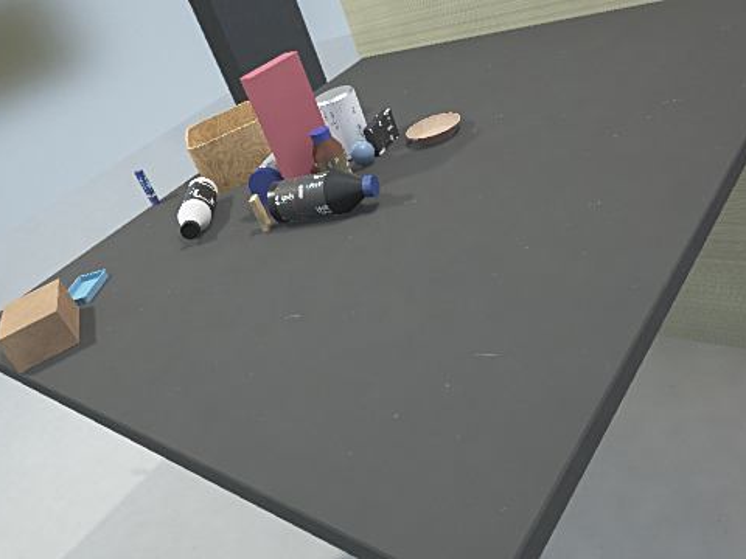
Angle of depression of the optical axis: 30°
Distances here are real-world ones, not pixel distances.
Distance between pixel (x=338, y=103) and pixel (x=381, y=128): 8.4 centimeters
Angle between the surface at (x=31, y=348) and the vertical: 0°
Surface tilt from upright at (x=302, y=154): 0°
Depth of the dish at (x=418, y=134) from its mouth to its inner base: 1.7 centimeters
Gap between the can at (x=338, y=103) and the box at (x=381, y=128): 1.6 centimeters
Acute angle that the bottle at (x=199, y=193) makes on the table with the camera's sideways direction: 84°
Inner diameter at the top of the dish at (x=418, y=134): 8.7 centimeters
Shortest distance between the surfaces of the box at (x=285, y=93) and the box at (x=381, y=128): 6.9 centimeters
